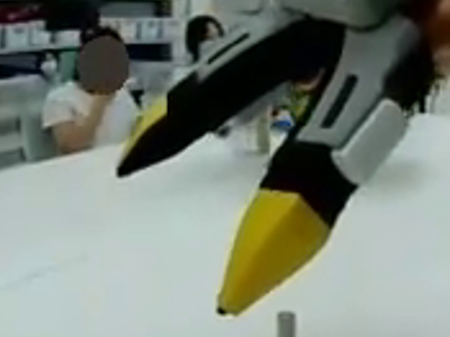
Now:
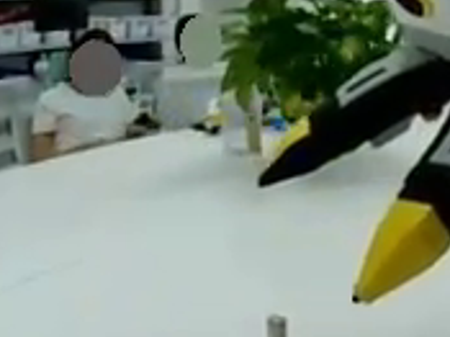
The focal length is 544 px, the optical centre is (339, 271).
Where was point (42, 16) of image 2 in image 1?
[52, 15]
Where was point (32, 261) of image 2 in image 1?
[40, 256]
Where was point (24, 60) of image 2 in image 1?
[33, 59]
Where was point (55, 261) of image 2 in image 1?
[63, 257]
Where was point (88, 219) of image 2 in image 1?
[97, 217]
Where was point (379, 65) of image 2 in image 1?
moved
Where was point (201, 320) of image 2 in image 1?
[209, 317]
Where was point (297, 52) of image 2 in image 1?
hidden
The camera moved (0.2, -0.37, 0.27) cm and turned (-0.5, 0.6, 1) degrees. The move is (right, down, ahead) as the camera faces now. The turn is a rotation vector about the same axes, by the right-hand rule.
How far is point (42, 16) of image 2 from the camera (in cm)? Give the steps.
Same point in image 1: (52, 15)
Lens distortion: too large to triangulate
Depth by eye ≈ 340.2 cm
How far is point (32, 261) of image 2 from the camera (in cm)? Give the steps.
Same point in image 1: (40, 256)
Lens distortion: too large to triangulate
Depth by eye ≈ 55.0 cm
